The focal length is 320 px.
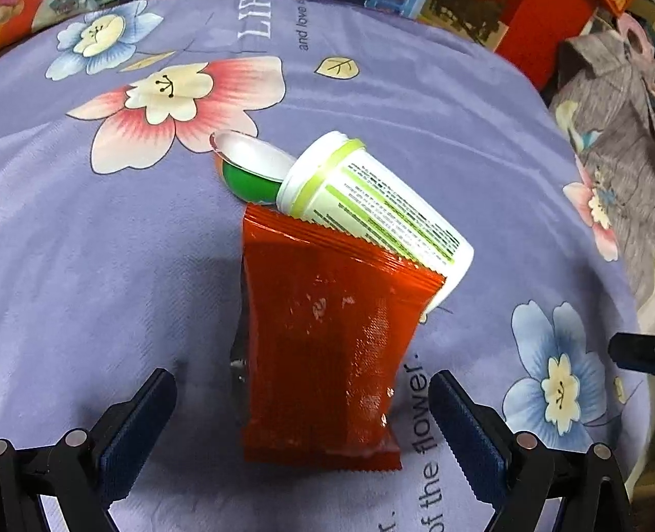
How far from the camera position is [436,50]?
0.362m

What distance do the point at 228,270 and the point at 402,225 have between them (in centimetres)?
8.4

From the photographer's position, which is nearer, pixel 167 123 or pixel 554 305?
pixel 167 123

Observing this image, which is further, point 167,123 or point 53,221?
point 167,123

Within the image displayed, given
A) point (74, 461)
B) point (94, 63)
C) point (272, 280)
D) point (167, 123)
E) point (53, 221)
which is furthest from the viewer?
point (94, 63)

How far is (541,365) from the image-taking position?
0.600 ft

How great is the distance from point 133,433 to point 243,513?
6.3cm

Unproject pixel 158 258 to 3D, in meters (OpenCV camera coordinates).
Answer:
(-0.083, -0.005, 0.141)

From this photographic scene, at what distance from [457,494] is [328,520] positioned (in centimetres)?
7.3

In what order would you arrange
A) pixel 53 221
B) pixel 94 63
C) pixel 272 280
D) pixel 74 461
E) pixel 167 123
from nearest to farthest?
pixel 74 461, pixel 272 280, pixel 53 221, pixel 167 123, pixel 94 63

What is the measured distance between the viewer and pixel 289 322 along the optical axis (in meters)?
0.101

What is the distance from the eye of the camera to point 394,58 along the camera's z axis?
0.329 metres

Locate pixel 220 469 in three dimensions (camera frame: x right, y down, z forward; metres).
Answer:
(-0.042, 0.082, 0.102)

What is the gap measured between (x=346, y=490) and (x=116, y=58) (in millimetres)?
411

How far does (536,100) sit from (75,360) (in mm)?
636

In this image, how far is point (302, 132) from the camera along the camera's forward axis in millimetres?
216

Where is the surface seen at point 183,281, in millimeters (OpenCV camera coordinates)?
(-68, 7, 139)

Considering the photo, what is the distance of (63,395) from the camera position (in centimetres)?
9.5

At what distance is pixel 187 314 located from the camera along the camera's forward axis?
0.433ft

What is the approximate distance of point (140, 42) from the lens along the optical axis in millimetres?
233

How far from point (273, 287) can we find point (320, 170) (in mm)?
58

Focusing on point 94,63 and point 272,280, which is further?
point 94,63

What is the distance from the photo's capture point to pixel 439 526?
112 mm
